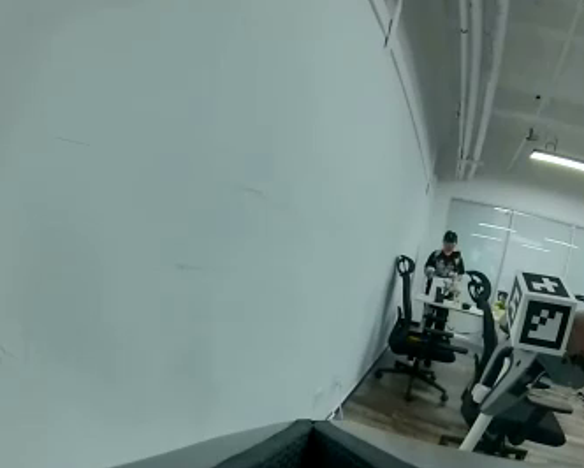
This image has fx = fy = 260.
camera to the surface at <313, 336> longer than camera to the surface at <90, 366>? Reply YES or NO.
YES
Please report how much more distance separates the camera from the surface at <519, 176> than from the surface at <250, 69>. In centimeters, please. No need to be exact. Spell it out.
three hundred four centimetres
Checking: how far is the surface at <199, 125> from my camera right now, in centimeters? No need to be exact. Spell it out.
forty-six centimetres
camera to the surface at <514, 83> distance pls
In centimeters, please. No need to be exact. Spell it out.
two hundred fifty-one centimetres
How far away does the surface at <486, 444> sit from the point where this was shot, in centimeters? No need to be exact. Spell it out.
one hundred three centimetres
